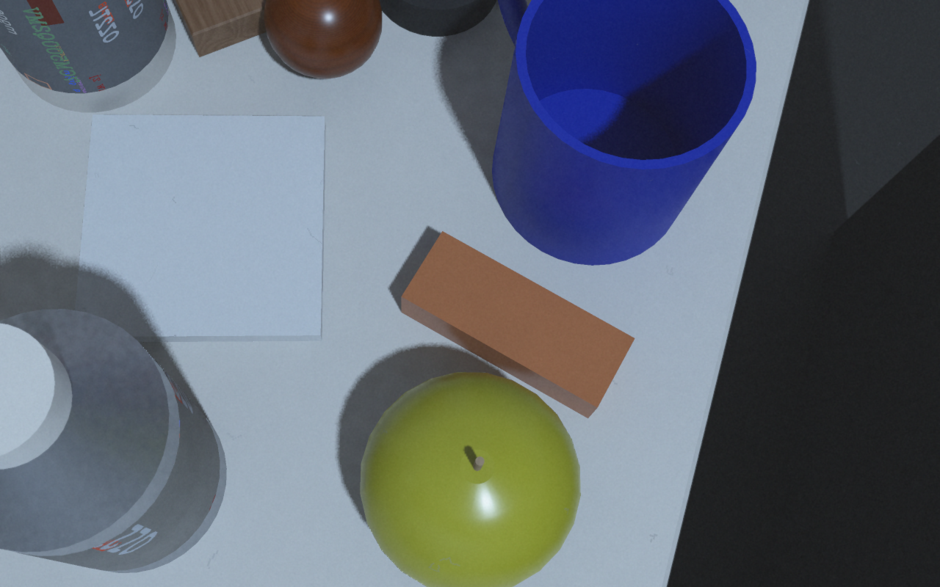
Input: Can you tell how much farther the camera is from the point at (183,208) than from the point at (460,426) in millimeters?
Output: Measured from the camera, the point at (183,208) sits behind the point at (460,426) by 72 mm.
Input: The tile at (205,227) to the point at (925,536), how far in millimeters?
Output: The tile at (205,227) and the point at (925,536) are 639 mm apart.
Input: How far is it from the point at (171,31) over to the block at (515,324) in millimeters?
Output: The real-world distance between the point at (171,31) and the block at (515,324) is approximately 171 mm.
Input: The tile at (205,227) and the point at (457,562): which is further from the camera?
Output: Ranking the tile at (205,227) and the point at (457,562) by depth, the farther comes out as the tile at (205,227).
Input: In the actual world, the point at (78,467) is how far from the point at (4,137) in millimeters?
Output: The estimated distance from the point at (4,137) to the point at (78,467) is 192 mm.
Input: which of the point at (925,536) and the point at (171,31) does the camera see from farther away
Output: Of the point at (925,536) and the point at (171,31), the more distant from the viewpoint is the point at (925,536).
